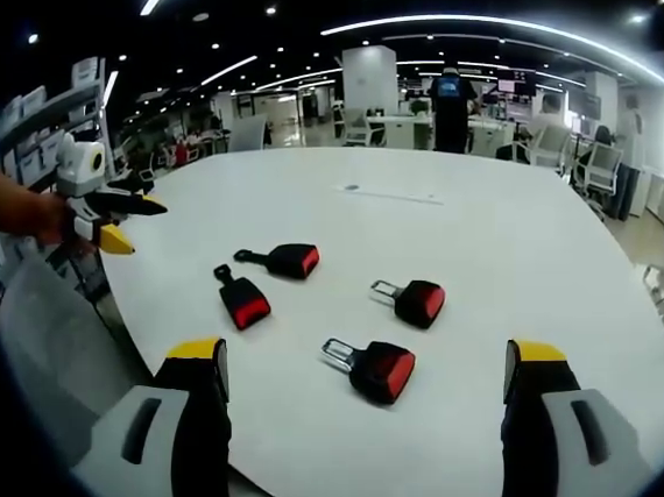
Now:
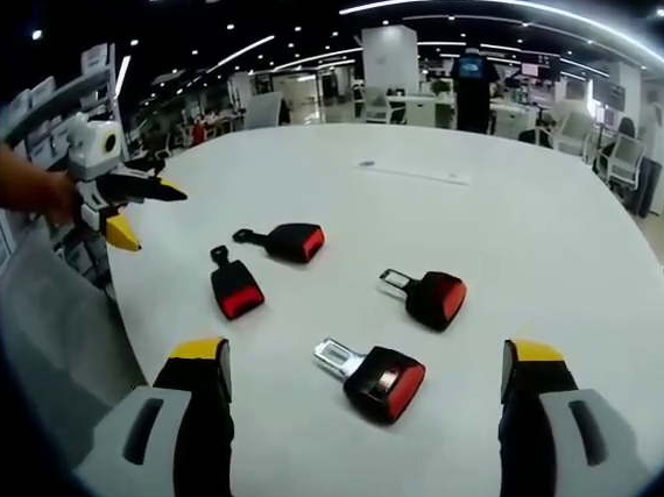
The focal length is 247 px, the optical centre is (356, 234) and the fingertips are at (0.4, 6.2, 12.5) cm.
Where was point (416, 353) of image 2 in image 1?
[406, 345]
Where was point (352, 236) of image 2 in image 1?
[344, 254]
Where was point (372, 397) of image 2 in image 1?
[373, 380]
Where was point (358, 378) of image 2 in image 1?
[360, 367]
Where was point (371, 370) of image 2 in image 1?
[370, 360]
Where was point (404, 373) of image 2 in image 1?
[399, 360]
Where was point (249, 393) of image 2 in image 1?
[265, 389]
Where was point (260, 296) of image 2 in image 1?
[267, 307]
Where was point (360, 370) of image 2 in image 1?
[361, 361]
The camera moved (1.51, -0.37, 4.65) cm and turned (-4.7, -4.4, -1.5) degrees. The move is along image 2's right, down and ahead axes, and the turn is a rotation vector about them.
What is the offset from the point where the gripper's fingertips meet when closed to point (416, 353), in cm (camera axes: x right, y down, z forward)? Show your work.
Match in image 1: (406, 345)
Lens distortion: significant, but it mostly cancels in the depth
With the camera's turn undone = (406, 345) rotated by (4.7, 4.4, 1.5) degrees = (421, 325)
Parallax in y = 325 - 353 = -28 px
Pixels from centre = 325 - 234 = 91 px
Depth = (focal length * move down - pixels from centre * move ahead) / parallax = (247 * (-0.37) - 91 * 4.65) / (-28) = (-91.39 - 423.15) / (-28) = -514.54 / (-28) = 18.4 cm
Right of the camera ~ 5.0 cm
Down from the camera ~ 9.8 cm
From the fingertips = (right, down, depth) - fingertips = (5.0, 9.8, 18.4) - (0.4, 6.2, 12.5) = (4.6, 3.6, 5.9) cm
Between the fingers? no
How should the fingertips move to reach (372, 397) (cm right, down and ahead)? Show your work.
Match in image 1: (373, 380)
Lens distortion: too large to triangulate
Depth by eye ~ 14.1 cm
Right of the camera ~ 1.1 cm
Down from the camera ~ 11.0 cm
From the fingertips = (right, down, depth) - fingertips = (1.1, 11.0, 14.1) - (0.4, 6.2, 12.5) = (0.7, 4.8, 1.6) cm
Between the fingers? no
